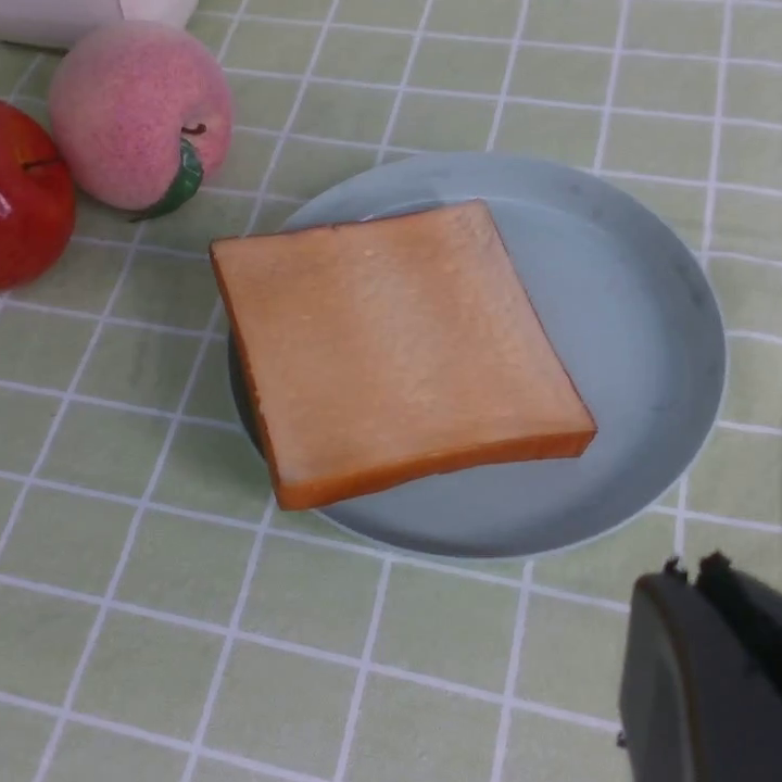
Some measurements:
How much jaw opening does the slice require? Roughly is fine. 4 in
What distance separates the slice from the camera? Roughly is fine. 14 in
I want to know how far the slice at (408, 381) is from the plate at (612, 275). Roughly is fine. 5 in
